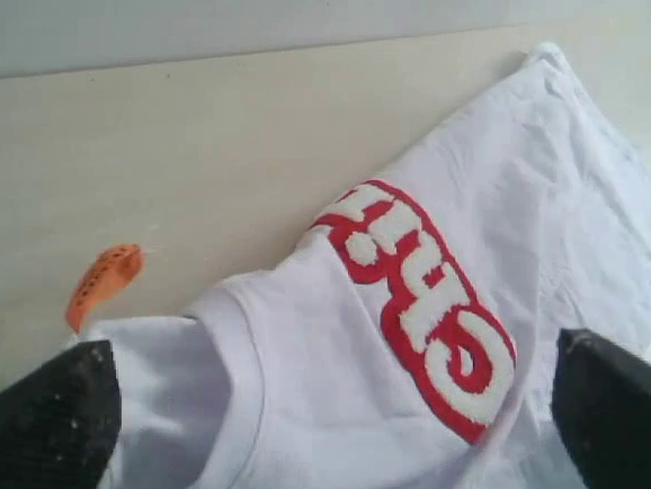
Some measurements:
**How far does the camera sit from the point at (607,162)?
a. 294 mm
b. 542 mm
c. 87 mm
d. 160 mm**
b.

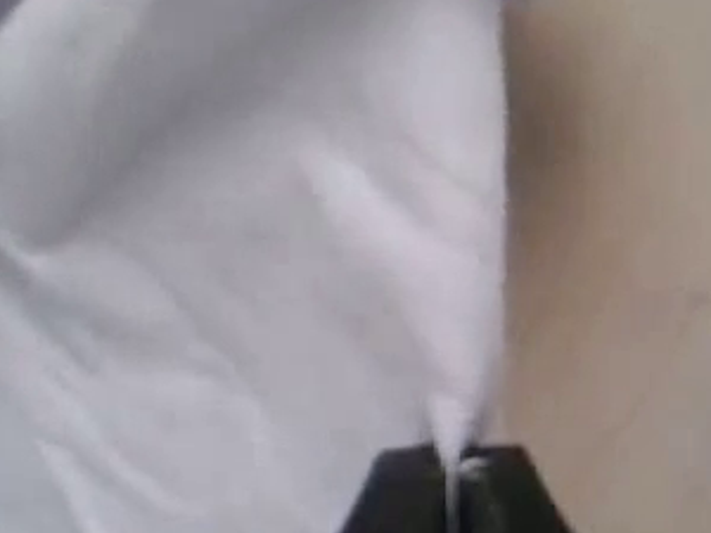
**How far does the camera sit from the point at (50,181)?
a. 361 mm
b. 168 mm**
b.

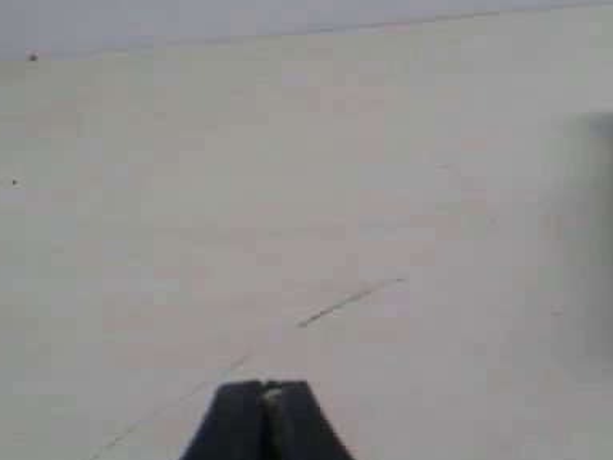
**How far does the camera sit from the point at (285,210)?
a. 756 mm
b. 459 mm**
b.

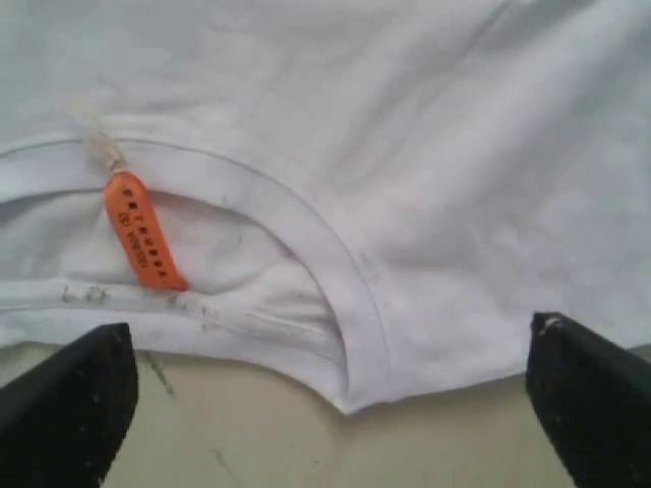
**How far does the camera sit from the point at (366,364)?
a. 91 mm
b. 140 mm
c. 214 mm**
c.

